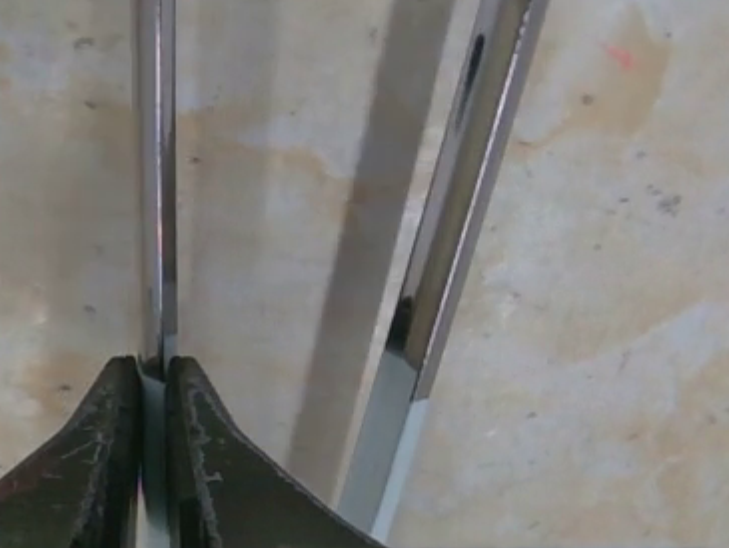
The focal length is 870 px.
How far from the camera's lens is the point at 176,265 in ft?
0.495

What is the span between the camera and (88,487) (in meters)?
0.086

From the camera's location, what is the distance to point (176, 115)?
144 mm

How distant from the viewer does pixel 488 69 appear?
154 mm

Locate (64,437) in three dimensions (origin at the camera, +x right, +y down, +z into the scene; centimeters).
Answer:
(-3.6, 2.0, 10.0)

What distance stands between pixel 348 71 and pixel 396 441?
0.227ft

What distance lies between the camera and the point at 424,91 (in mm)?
152

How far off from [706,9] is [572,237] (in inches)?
1.71

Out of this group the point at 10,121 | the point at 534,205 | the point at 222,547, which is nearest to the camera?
the point at 222,547

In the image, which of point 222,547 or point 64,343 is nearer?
point 222,547

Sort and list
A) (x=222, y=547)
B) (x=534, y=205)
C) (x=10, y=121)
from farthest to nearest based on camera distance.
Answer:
(x=534, y=205) > (x=10, y=121) > (x=222, y=547)

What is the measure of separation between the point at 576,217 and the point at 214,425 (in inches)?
3.28

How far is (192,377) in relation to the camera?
130 millimetres

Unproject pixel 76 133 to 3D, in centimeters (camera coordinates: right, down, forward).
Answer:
(-4.9, -2.4, 14.1)

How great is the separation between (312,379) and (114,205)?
0.048 meters

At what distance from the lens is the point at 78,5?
13.6cm

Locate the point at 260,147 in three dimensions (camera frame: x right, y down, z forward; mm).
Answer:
(-18, -22, 149)

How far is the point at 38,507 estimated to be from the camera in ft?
0.261

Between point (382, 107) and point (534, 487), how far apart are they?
0.079 meters

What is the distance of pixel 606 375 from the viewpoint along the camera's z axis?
17.3cm

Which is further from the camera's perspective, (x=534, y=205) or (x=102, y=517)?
(x=534, y=205)

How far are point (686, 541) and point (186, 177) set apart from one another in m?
0.121

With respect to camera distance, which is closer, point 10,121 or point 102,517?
point 102,517
